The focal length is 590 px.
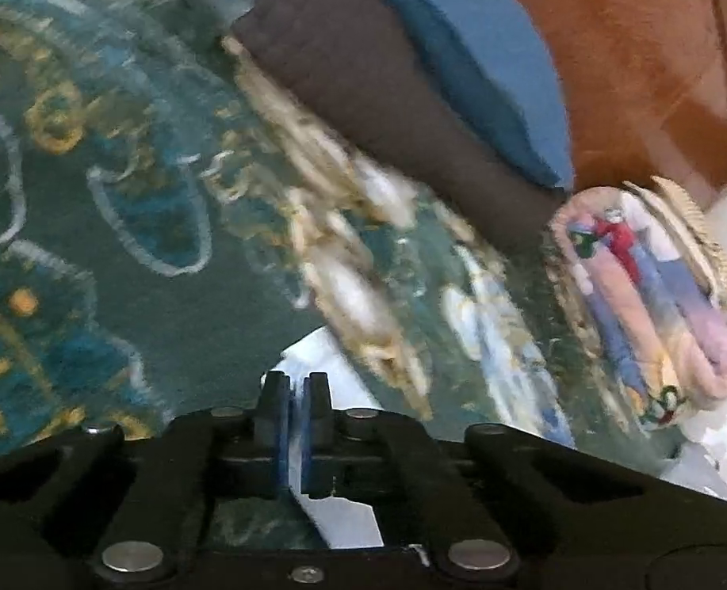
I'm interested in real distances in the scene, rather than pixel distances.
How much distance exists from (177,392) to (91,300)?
3.5 cm

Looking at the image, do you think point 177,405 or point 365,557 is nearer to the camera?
point 365,557

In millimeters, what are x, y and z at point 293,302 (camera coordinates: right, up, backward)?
(-29, -3, -243)

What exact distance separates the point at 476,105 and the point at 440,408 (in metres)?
0.247

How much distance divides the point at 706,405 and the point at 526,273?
47.3 centimetres

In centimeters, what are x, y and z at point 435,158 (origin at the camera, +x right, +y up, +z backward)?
(5.9, 10.8, -46.5)

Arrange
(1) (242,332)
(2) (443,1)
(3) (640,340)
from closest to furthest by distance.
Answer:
(1) (242,332)
(2) (443,1)
(3) (640,340)

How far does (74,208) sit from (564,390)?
499 mm

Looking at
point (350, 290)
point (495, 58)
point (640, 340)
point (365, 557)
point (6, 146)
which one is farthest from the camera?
point (640, 340)

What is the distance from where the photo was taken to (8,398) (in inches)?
4.33

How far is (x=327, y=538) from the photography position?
16.8 cm

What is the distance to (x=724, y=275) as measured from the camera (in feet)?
2.858

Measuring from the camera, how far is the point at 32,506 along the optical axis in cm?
6.4

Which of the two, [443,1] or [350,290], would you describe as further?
[443,1]

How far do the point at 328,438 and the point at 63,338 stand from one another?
2.92 inches

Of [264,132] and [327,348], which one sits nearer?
[327,348]

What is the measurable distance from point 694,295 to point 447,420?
740 millimetres

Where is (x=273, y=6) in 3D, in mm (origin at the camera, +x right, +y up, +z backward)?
(-52, 172, -322)

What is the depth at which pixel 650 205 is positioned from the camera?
932 mm

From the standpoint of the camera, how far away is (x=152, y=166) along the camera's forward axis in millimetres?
204

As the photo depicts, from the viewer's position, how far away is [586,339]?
0.796 m

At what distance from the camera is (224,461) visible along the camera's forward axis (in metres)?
0.096

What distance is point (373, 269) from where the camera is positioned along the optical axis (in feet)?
1.095
